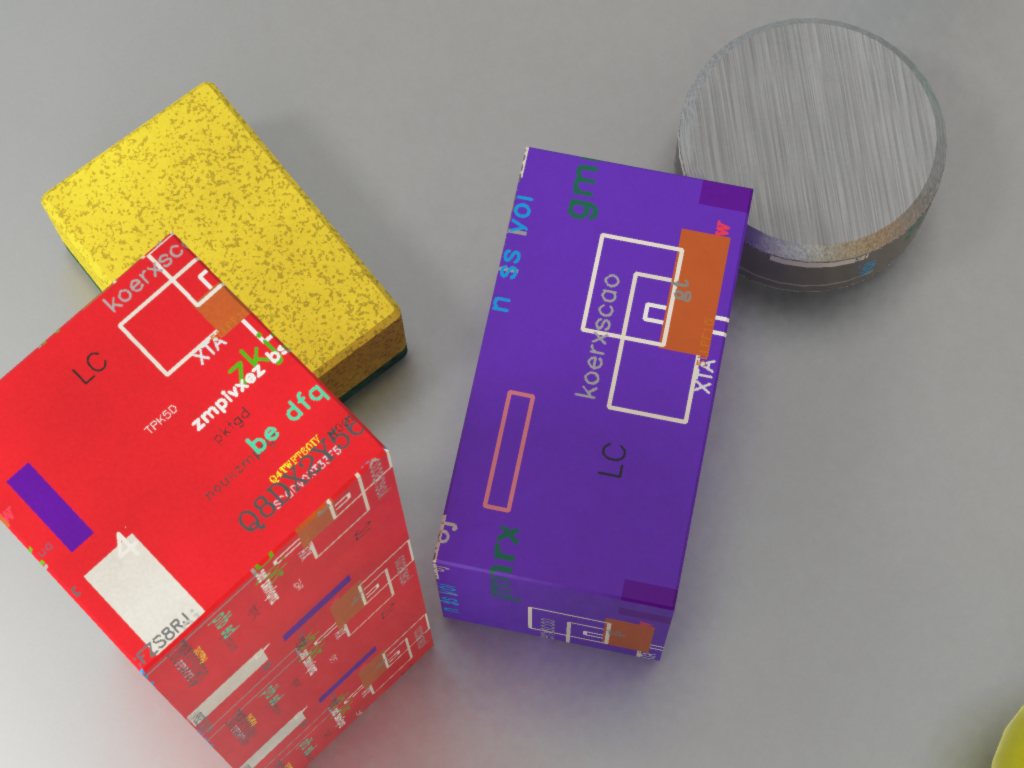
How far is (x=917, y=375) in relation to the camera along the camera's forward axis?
68.5cm

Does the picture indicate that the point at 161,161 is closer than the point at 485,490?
No

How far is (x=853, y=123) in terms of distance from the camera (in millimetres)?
675

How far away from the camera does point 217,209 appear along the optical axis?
2.177 ft

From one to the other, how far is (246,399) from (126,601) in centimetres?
5.0

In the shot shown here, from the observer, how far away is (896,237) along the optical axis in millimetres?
667

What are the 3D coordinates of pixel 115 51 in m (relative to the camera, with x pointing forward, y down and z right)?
(0.725, -0.113, -0.135)

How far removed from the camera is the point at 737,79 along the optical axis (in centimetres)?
68.0

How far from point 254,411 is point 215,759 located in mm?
223

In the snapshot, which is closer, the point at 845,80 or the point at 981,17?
the point at 845,80

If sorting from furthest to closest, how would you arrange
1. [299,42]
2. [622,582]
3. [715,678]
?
[299,42] > [715,678] > [622,582]

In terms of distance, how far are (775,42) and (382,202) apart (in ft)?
0.455

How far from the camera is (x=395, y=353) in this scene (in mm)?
679

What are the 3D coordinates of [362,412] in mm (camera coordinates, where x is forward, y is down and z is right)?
(684, 9, -48)

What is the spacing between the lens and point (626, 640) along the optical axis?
0.638 m

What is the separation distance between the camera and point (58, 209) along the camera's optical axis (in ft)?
2.179
